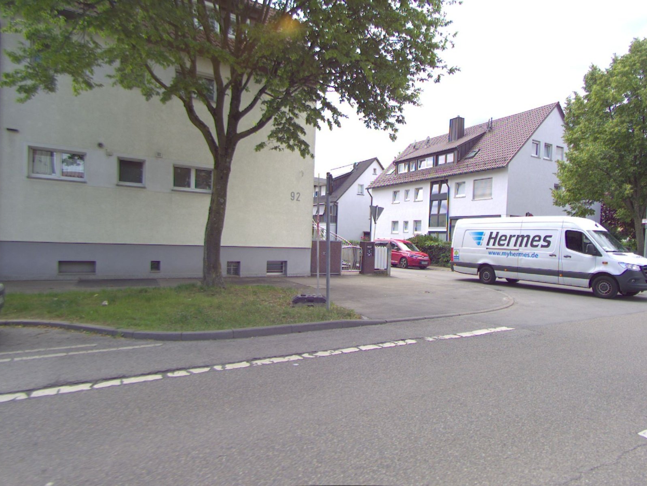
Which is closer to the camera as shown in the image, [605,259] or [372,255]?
[605,259]

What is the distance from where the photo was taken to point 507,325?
730 centimetres

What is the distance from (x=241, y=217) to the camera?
1366 centimetres

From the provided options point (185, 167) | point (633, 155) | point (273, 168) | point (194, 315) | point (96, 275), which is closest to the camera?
point (194, 315)

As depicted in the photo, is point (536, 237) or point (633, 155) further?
point (633, 155)

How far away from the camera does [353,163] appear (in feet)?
168

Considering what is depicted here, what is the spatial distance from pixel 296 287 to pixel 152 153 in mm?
5941

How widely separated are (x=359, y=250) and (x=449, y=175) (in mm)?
18133

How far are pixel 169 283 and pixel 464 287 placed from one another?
893cm

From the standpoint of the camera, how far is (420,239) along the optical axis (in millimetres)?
27548

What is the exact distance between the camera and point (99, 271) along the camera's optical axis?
11867 mm

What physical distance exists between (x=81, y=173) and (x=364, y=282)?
895 cm

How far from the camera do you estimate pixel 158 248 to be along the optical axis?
12.6 meters

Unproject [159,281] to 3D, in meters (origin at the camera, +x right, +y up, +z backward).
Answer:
(-4.52, -1.03, -11.28)

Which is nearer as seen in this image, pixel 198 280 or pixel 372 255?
pixel 198 280

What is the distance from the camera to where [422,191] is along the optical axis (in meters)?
33.9

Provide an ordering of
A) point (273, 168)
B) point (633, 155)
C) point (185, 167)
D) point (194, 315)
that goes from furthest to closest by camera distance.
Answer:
point (633, 155)
point (273, 168)
point (185, 167)
point (194, 315)

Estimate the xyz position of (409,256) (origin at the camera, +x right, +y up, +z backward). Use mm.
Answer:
(5251, -757, -23981)

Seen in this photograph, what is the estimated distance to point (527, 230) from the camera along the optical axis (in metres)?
14.2

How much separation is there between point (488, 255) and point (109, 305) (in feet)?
43.3

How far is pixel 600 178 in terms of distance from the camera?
18.1 metres

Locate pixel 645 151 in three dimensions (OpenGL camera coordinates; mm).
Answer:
(16118, 4398, -19067)

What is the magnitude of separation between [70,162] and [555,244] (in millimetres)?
15343
